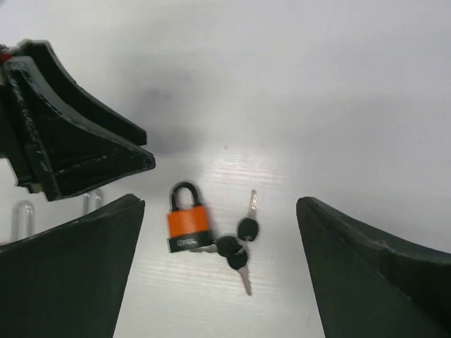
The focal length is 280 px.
Report fingertip-to-key @ <237, 262> range. Round it.
approx. 16 cm
How far ahead of your fingertips is the padlock, counting only the way the gripper faces? Round it.
approx. 5 cm
Relative to my fingertips, how far to the side is the padlock? Round it.
left 3 cm
